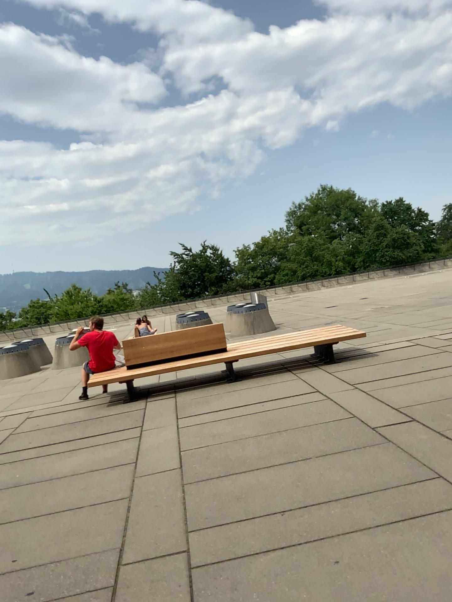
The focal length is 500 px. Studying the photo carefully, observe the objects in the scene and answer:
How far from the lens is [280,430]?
4676mm

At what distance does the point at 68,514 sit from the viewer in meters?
3.58

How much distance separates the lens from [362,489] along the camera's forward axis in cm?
327

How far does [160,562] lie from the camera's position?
9.14 ft

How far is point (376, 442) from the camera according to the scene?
4020mm

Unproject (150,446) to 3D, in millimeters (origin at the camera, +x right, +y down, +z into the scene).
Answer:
(-727, 1410, 4770)

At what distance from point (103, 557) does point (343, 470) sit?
1.72 metres

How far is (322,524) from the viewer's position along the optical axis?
2.91 meters

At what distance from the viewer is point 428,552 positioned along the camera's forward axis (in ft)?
8.13

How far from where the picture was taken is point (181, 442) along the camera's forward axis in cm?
478

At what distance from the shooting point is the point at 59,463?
4680 mm

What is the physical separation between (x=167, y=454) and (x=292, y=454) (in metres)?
1.17

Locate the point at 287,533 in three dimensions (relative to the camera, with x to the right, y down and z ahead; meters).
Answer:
(0.35, 1.35, 2.87)

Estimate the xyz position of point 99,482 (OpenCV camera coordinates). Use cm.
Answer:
(-105, 150, 409)
